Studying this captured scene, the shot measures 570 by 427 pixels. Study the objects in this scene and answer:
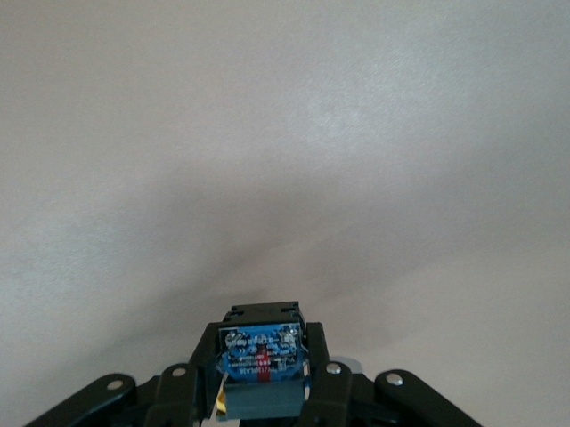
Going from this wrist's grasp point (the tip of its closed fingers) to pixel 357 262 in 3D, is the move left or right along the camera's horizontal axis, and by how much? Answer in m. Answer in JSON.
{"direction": "right", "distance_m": 0.055}

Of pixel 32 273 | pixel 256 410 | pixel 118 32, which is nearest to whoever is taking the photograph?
pixel 256 410

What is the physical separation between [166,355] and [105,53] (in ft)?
0.630

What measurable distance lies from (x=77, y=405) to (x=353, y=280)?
0.159 meters

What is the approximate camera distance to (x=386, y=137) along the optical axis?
0.206 meters

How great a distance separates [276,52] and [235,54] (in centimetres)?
2.4

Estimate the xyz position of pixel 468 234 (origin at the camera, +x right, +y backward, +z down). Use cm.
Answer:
(11.3, -21.4, 1.2)

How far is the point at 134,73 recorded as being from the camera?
20.1 cm

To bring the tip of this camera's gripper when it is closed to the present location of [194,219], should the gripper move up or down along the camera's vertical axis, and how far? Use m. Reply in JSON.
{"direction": "up", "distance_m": 0.057}

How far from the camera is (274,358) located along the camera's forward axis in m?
0.138

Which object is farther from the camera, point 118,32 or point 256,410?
point 118,32

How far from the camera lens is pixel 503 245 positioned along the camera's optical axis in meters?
0.215

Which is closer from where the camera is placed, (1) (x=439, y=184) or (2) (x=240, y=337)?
(2) (x=240, y=337)

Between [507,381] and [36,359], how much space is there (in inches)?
12.43

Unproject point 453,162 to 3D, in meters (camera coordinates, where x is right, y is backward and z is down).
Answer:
(0.101, -0.207, -0.032)

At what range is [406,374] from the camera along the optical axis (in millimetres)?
109

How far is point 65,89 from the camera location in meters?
0.203

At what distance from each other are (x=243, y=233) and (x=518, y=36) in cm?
19.8

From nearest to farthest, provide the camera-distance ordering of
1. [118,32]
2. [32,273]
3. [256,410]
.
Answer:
1. [256,410]
2. [118,32]
3. [32,273]

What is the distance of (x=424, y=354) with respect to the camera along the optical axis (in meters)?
0.226

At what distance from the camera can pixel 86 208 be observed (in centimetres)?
21.4

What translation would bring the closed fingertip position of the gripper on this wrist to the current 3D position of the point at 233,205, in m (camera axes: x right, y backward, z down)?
(-0.022, -0.049, -0.066)

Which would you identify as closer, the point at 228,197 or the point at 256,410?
the point at 256,410

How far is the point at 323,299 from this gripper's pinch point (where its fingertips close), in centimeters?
6.7

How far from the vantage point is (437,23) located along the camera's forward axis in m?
0.195

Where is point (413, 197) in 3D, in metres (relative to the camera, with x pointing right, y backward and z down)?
(0.078, -0.211, -0.011)

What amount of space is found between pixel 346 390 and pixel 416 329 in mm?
138
